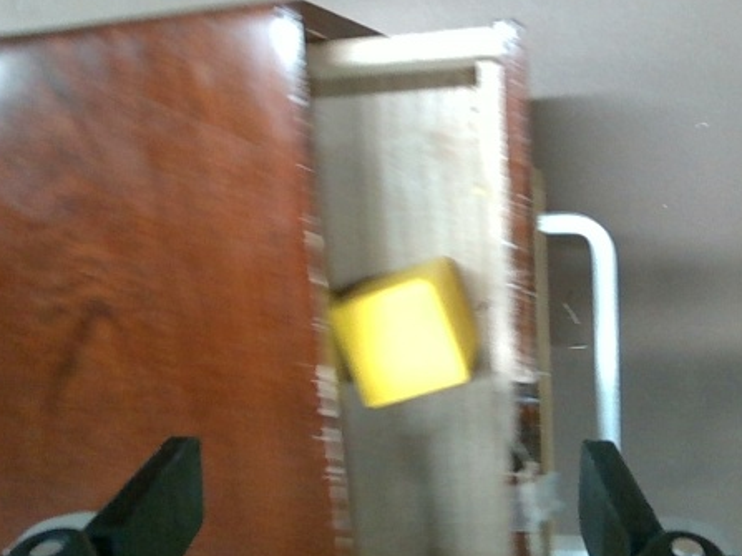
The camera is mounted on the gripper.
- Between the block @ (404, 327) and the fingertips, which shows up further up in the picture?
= the block @ (404, 327)
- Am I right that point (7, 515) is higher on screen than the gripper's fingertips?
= no
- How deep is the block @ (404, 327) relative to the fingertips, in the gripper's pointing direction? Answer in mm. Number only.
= 108
